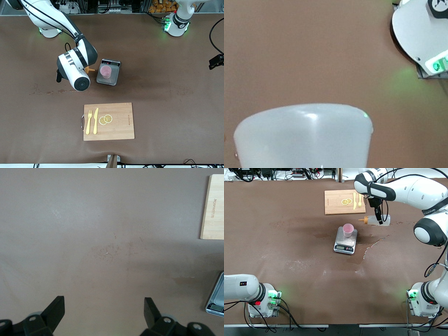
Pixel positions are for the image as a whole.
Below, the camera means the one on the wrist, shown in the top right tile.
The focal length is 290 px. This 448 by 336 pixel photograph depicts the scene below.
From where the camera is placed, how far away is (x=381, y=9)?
617 mm

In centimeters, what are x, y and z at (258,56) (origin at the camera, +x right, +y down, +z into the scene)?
(-10.8, -3.9, 39.8)

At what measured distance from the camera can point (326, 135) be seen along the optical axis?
0.12 metres

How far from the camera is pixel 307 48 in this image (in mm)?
453

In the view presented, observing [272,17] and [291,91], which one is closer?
[291,91]

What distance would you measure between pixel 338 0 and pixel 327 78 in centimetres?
18.0

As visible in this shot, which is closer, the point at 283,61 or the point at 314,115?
the point at 314,115

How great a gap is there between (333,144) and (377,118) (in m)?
0.36

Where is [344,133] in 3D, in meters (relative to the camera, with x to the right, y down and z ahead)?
(0.004, 0.022, 0.126)

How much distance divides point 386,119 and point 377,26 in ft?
0.66

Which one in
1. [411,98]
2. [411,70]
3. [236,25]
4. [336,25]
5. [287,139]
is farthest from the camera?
[411,70]

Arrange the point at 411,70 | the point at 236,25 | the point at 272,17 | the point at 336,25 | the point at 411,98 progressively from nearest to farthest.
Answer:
the point at 236,25
the point at 272,17
the point at 336,25
the point at 411,98
the point at 411,70

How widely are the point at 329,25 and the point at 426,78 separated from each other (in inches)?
9.60

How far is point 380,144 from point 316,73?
6.04 inches

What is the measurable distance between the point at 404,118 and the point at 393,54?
0.14 meters

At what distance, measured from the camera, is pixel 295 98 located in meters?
0.40

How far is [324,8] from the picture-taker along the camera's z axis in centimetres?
51.7

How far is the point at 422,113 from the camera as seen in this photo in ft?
1.80

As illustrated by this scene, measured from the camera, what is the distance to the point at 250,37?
404mm

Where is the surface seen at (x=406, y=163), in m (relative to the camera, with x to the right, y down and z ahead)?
(0.118, 0.133, 0.470)

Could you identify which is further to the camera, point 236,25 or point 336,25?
point 336,25

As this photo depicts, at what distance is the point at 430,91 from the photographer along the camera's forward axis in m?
0.59

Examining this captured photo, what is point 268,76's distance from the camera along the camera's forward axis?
39.3 cm
